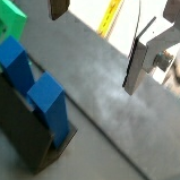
Camera-to-dark boxy fixture at (18, 119) range? [cm] Round it. 23 cm
Looking at this photo, is pixel (124, 24) farther from the camera than pixel (10, 175)? Return a boolean. True
From the camera's point of view, is pixel (95, 15) more than 200 cm away? Return a boolean. False
Depth of pixel (80, 80) from the viewer? [cm] Round it. 49 cm
What depth would a depth sensor at the camera report for pixel (4, 137)? [cm] Round it. 24 cm
Along the viewing direction, how far away is pixel (80, 74)? [cm] Round it. 50 cm
